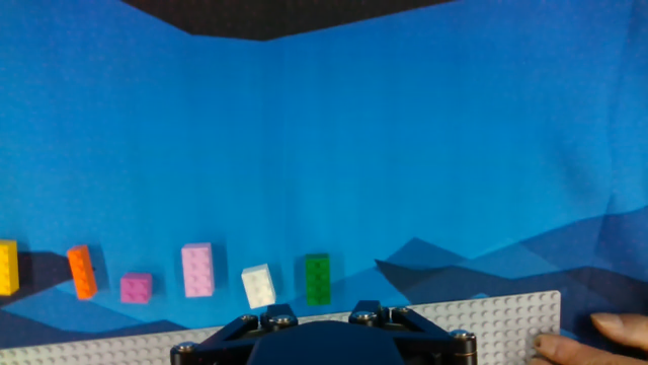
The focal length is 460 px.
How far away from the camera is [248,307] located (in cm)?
30.7

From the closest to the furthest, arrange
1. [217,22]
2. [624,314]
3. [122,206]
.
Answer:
[217,22]
[122,206]
[624,314]

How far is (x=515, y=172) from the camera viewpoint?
0.30 metres

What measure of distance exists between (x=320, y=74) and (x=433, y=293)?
16.3 cm

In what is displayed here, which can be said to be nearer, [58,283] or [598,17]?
[598,17]

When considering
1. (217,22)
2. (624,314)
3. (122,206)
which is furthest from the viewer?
(624,314)

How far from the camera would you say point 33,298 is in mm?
300

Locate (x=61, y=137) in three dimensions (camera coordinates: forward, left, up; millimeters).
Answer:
(279, 162, 31)

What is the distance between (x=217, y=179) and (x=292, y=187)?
0.155ft

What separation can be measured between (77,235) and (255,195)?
0.12 metres

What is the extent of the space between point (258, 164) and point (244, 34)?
78mm

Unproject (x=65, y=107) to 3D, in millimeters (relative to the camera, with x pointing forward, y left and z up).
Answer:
(276, 158, 49)

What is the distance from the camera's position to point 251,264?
30.1 cm

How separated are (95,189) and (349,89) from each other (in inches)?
6.69

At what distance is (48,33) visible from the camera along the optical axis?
0.875 feet

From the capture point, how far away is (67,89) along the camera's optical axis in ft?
0.90

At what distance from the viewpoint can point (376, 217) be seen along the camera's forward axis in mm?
298

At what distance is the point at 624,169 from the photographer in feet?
0.98

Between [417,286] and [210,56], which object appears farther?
[417,286]

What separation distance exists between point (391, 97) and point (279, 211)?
100mm

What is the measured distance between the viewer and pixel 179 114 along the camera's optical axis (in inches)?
11.00

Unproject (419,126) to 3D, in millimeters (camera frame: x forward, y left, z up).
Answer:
(287, -58, 39)

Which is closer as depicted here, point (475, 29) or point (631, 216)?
point (475, 29)
